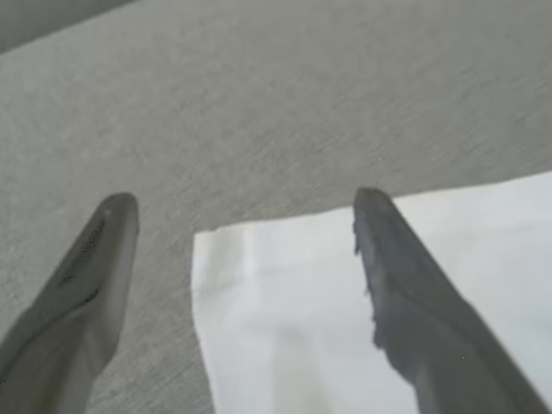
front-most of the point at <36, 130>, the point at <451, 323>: point at <451, 323>
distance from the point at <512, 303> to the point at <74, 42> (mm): 190
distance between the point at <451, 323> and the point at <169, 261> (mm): 110
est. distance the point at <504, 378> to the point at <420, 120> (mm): 146
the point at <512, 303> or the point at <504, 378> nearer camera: point at <504, 378>
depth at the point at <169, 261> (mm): 171
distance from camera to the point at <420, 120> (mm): 203
